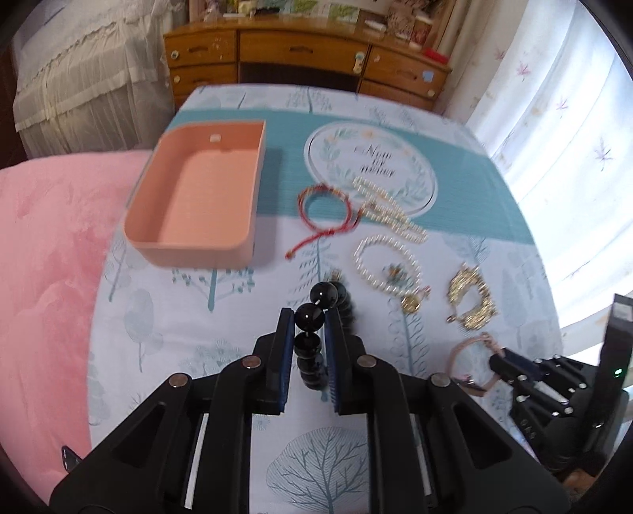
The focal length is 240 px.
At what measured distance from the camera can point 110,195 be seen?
38.7 cm

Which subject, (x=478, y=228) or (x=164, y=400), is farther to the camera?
(x=478, y=228)

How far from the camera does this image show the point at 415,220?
28.3 cm

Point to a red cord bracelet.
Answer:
(325, 209)

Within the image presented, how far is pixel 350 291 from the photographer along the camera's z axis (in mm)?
225

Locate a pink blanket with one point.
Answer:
(47,277)

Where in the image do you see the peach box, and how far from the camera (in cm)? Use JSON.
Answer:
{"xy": [198, 198], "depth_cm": 25.3}

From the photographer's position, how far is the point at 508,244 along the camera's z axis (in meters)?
0.294

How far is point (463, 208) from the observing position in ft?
1.021

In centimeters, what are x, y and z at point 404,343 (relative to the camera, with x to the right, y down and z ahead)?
(8.9, 8.9, 20.6)

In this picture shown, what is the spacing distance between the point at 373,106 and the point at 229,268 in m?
0.422

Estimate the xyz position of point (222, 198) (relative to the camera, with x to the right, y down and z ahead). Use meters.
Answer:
(-0.098, -0.056, 0.256)

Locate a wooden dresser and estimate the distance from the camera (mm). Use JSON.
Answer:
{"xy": [304, 59], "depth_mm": 730}

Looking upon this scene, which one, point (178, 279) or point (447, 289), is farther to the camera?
point (447, 289)

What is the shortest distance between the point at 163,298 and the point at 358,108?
445 mm

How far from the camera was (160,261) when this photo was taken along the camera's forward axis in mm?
194

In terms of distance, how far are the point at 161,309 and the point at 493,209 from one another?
0.489 m

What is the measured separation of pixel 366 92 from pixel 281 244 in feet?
3.001

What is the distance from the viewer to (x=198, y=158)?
28.2 centimetres

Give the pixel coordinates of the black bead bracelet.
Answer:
(312, 339)

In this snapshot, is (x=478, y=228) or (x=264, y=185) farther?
(x=478, y=228)

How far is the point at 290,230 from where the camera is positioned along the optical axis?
0.249m
